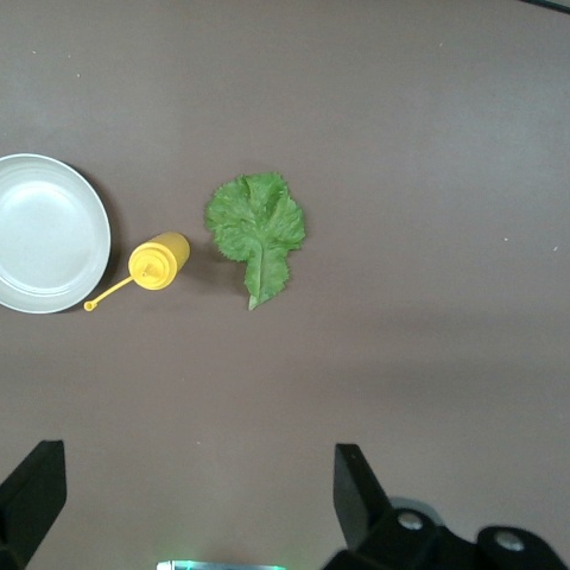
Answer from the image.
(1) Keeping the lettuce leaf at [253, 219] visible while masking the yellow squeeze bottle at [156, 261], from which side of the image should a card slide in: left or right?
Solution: left
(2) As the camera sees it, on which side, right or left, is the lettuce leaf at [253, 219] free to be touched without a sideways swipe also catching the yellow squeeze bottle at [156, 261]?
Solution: right
